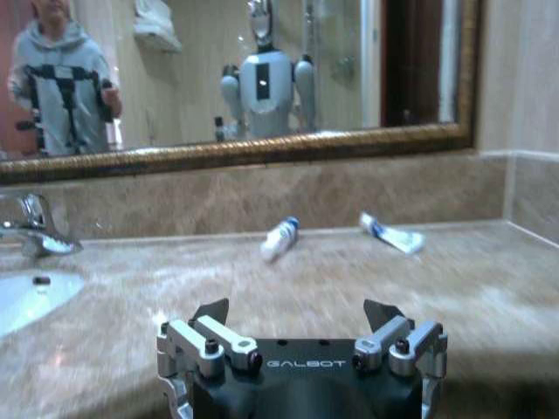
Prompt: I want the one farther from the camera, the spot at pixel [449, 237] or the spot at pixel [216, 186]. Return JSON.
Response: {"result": "spot at pixel [216, 186]"}

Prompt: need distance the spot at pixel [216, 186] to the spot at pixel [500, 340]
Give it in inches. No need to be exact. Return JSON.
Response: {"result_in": 23}

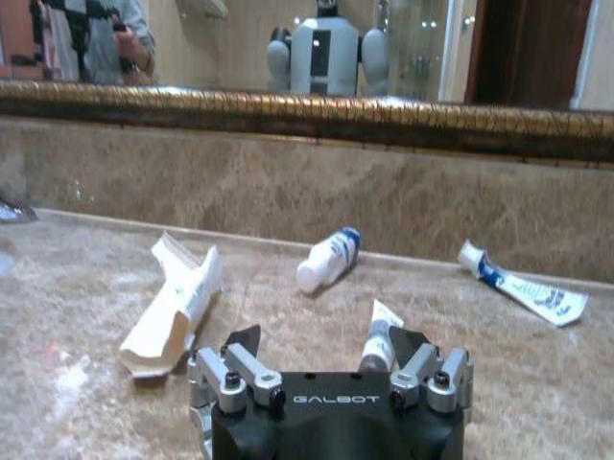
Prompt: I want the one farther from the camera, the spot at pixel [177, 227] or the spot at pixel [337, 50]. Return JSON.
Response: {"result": "spot at pixel [337, 50]"}

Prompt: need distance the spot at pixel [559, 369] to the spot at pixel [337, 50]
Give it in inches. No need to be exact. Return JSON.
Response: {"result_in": 46}

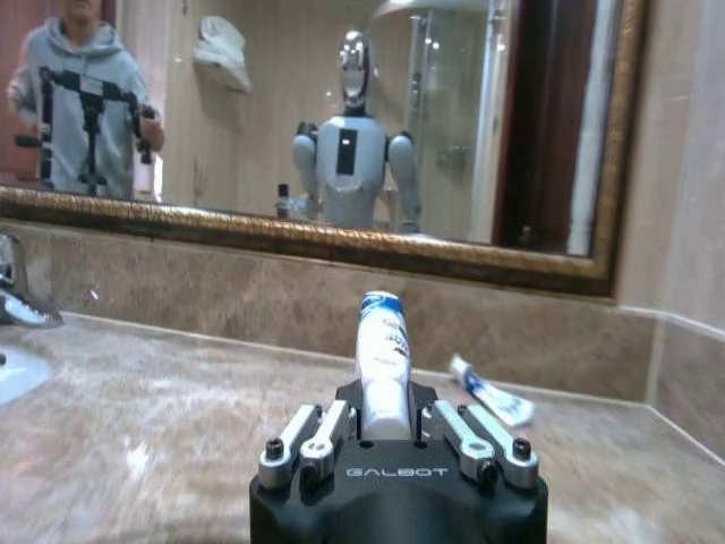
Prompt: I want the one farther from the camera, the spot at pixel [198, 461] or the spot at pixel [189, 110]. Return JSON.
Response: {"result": "spot at pixel [189, 110]"}

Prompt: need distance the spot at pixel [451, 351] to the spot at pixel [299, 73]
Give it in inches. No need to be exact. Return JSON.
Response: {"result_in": 116}

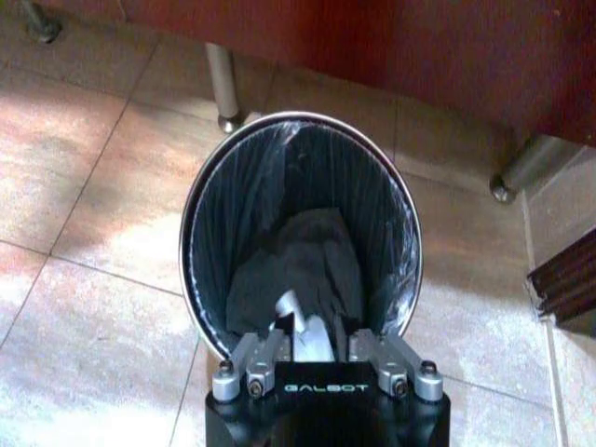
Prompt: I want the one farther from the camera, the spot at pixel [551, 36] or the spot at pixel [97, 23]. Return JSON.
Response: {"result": "spot at pixel [97, 23]"}

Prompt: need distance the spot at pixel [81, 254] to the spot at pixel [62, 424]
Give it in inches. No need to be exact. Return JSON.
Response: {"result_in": 9}

